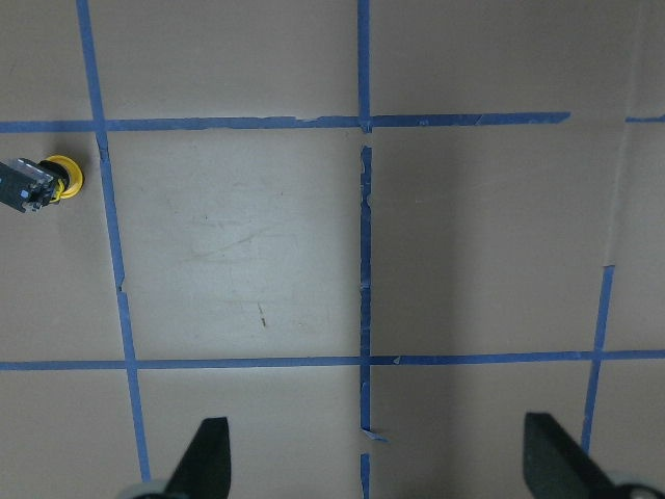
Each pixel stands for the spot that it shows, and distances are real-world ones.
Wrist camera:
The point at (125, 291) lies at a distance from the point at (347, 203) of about 9.3 in.
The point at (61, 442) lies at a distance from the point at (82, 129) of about 13.3 in.
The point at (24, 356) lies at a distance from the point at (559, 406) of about 22.2 in.
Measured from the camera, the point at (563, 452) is 4.7 in away.
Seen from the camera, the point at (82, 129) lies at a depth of 17.1 in.
